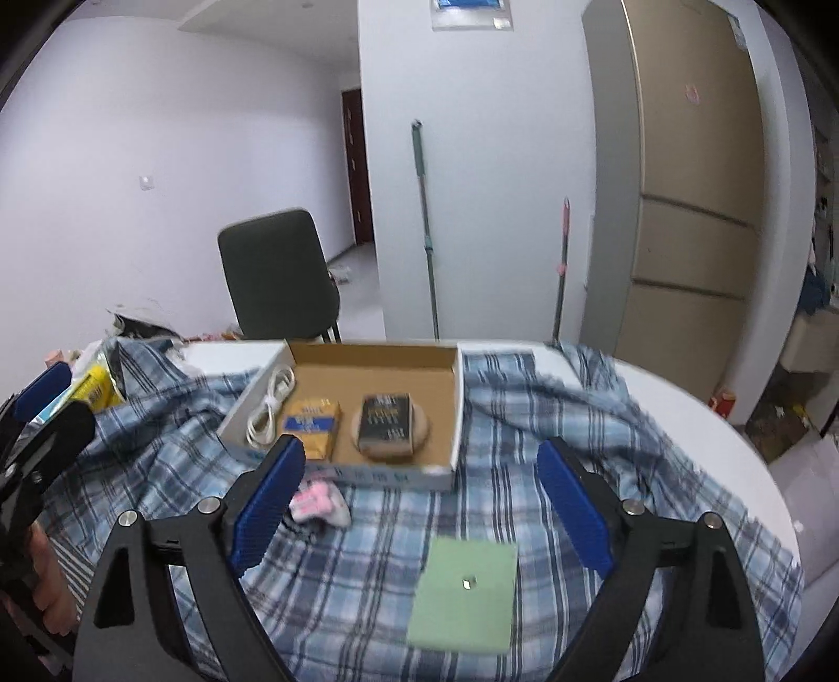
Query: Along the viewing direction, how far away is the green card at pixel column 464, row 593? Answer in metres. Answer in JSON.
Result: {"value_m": 0.180}
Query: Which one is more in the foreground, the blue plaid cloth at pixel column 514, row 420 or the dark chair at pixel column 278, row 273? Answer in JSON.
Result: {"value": "blue plaid cloth"}
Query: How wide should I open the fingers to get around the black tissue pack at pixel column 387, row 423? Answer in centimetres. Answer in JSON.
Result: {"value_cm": 4.9}
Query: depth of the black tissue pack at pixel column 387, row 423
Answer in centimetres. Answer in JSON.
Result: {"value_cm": 29.4}
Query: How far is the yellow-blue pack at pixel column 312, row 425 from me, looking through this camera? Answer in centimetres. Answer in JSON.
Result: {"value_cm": 32.2}
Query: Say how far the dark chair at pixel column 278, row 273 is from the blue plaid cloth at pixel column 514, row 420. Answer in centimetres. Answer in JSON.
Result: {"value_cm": 99.1}
